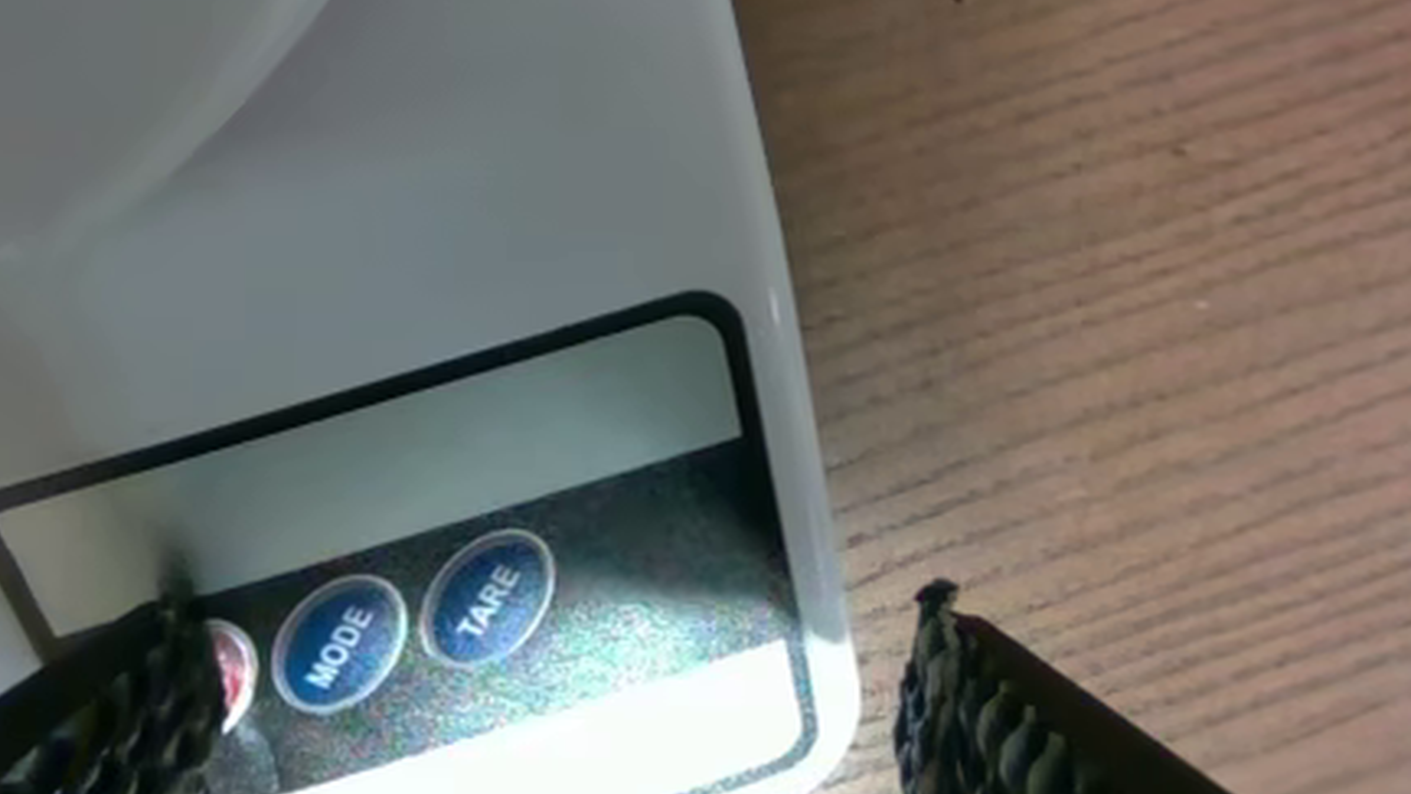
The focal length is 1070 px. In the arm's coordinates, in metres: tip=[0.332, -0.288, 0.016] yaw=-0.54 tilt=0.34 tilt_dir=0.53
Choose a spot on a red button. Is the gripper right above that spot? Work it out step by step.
Red button: at (233, 668)
Spot straight below the gripper: (544, 645)
Error right in the picture ≈ -0.029 m
Error up in the picture ≈ -0.001 m
Picture right, in the arm's axes = (cos(yaw), sin(yaw)) = (cos(-0.54), sin(-0.54)) = (0.858, -0.514)
Picture up, in the arm's axes = (-sin(yaw), cos(yaw)) = (0.514, 0.858)
Move = error right · picture right + error up · picture up = -0.029 · (0.858, -0.514) + (-0.001) · (0.514, 0.858) = (-0.025, 0.014) m
Goal = tip + move = (0.332, -0.288) + (-0.025, 0.014) = (0.307, -0.274) m
Distance to move = √((-0.025)² + 0.014²) = 0.029 m
Lined up (within 0.02 m)? 0.029 ≥ 0.02, so no
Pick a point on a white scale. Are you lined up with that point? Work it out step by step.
White scale: at (592, 138)
Spot straight below the gripper: (544, 645)
Error right in the picture ≈ 0.003 m
Error up in the picture ≈ 0.047 m
Picture right, in the arm's axes = (cos(yaw), sin(yaw)) = (cos(-0.54), sin(-0.54)) = (0.858, -0.514)
Picture up, in the arm's axes = (-sin(yaw), cos(yaw)) = (0.514, 0.858)
Move = error right · picture right + error up · picture up = 0.003 · (0.858, -0.514) + 0.047 · (0.514, 0.858) = (0.027, 0.039) m
Goal = tip + move = (0.332, -0.288) + (0.027, 0.039) = (0.359, -0.249) m
Distance to move = √(0.027² + 0.039²) = 0.047 m
Lined up (within 0.02 m)? 0.047 ≥ 0.02, so no
